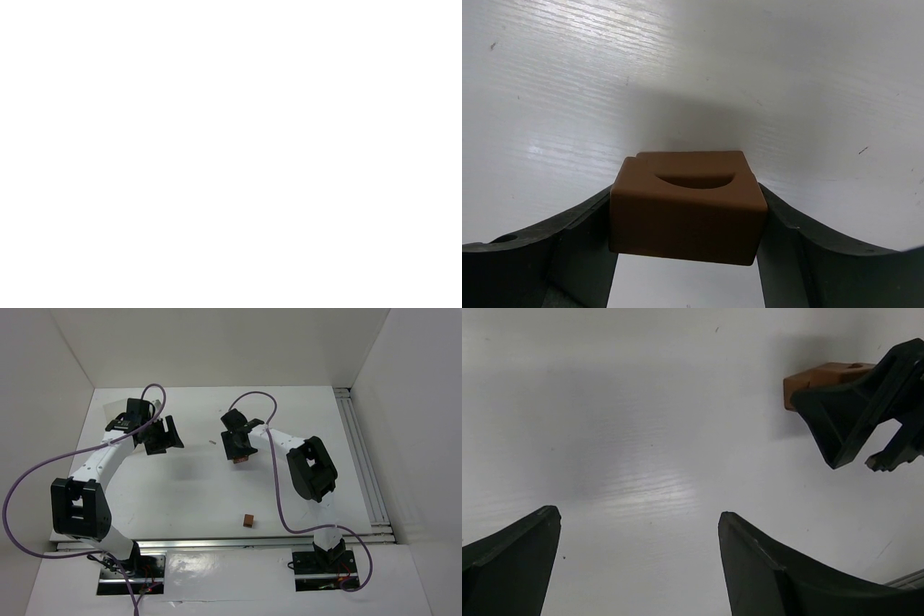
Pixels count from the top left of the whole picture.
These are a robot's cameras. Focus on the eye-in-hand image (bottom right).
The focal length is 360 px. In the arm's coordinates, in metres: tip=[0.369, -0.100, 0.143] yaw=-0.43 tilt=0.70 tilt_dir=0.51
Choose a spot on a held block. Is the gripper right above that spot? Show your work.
Held block: at (818, 384)
Spot straight below the gripper: (565, 446)
Gap right in the picture ≈ 0.207 m
Gap up in the picture ≈ 0.040 m
Picture right, in the arm's axes = (cos(yaw), sin(yaw)) = (cos(-0.43), sin(-0.43)) = (0.909, -0.417)
Picture up, in the arm's axes = (-sin(yaw), cos(yaw)) = (0.417, 0.909)
Move = gap right × picture right + gap up × picture up = 0.207 × (0.909, -0.417) + 0.040 × (0.417, 0.909) = (0.205, -0.050) m
Goal = tip + move = (0.369, -0.100) + (0.205, -0.050) = (0.574, -0.150) m
Distance to move = √(0.205² + (-0.050)²) = 0.211 m
Lined up (within 0.02 m)? 0.211 ≥ 0.02, so no
